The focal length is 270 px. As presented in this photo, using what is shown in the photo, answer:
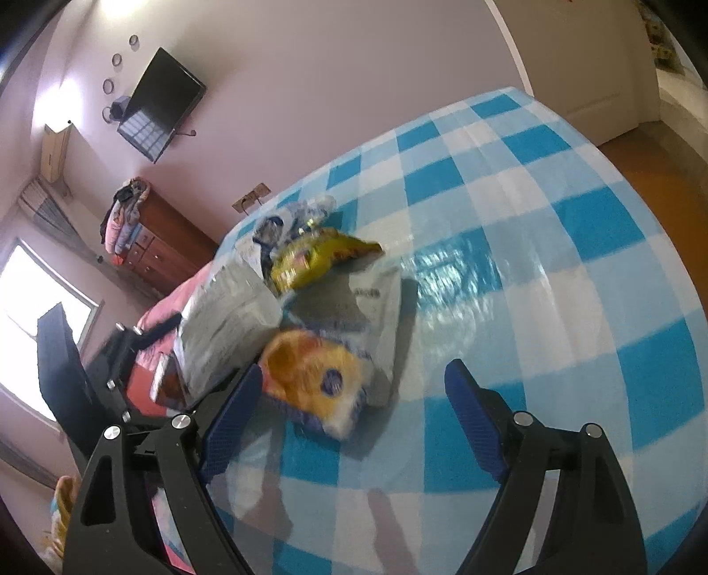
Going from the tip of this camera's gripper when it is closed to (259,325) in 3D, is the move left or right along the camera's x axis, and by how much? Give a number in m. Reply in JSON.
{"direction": "left", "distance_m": 0.069}

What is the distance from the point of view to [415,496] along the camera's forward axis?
4.58 inches

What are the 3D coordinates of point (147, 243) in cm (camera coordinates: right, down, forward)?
(-167.1, -39.8, 167.3)

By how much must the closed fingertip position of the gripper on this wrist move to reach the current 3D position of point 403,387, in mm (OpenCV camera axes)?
(27, 21, 28)

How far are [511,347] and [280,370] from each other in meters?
0.144

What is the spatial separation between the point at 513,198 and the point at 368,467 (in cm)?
21.4

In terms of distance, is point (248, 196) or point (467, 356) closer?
point (467, 356)

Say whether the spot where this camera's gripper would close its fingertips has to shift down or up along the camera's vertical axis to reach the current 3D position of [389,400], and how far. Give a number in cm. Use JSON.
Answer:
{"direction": "down", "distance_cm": 2.9}

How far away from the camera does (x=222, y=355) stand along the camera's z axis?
186 millimetres

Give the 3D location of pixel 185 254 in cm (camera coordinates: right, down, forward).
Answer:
(-134.2, -30.8, 181.3)

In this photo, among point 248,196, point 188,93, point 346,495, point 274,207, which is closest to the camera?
point 346,495

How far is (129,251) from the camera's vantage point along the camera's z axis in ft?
5.799

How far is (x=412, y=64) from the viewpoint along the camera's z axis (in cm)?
88.5

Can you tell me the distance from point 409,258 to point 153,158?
1.944 metres

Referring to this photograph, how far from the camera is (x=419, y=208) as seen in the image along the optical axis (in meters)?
0.231

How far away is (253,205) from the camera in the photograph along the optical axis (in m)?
1.722

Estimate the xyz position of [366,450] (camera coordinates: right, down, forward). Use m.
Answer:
(0.005, 0.096, 0.148)

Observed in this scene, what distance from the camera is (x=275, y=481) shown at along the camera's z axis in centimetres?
16.7

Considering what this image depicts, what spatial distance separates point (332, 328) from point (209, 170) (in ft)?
5.914

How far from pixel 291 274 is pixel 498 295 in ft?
0.442

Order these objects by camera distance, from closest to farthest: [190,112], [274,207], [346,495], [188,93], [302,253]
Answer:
[346,495]
[302,253]
[274,207]
[188,93]
[190,112]

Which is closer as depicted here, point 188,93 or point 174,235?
point 188,93

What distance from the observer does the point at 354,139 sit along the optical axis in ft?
4.196

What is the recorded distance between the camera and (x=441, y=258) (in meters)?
0.190

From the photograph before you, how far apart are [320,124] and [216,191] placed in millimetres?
909

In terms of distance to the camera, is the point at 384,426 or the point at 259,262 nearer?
the point at 384,426

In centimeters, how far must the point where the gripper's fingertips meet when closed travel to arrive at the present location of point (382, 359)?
3.7
